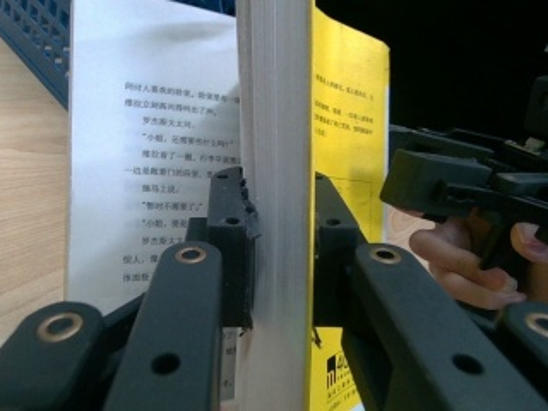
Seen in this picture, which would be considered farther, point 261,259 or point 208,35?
point 208,35

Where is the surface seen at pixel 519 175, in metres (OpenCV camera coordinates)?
(0.112, -0.014, 0.179)

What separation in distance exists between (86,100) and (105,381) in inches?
3.77

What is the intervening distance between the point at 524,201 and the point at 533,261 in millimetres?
37

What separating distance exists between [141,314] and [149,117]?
0.305 ft

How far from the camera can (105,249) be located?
0.402ft

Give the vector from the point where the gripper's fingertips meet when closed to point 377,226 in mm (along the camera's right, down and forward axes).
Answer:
(51, 3, 75)

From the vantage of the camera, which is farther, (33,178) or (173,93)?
(33,178)

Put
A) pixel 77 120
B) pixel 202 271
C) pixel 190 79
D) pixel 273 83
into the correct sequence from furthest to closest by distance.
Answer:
pixel 190 79, pixel 77 120, pixel 273 83, pixel 202 271

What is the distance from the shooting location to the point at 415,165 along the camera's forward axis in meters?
0.17

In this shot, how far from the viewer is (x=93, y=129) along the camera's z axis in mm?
121

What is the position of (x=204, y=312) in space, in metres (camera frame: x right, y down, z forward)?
(-0.011, 0.018, 0.060)

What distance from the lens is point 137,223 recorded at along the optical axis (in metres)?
0.13

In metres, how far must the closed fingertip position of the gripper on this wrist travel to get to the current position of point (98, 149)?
0.07

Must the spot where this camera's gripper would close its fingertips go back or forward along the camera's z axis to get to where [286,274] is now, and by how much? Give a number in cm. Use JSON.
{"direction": "back", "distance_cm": 2.8}

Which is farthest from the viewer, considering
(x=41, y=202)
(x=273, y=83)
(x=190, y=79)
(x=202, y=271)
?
(x=41, y=202)

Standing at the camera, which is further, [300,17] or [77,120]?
[77,120]

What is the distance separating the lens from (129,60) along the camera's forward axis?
0.13 m

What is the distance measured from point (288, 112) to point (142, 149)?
6.7 cm

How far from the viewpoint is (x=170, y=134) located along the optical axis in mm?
137

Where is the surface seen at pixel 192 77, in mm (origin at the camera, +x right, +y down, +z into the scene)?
(-31, -49, 140)

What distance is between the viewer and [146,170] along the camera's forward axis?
13.3 cm

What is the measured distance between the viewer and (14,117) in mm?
265

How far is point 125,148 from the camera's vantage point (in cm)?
12.8

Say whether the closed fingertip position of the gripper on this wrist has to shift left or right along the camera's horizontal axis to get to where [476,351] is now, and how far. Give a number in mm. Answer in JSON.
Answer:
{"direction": "right", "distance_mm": 28}

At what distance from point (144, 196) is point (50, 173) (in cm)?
15.5
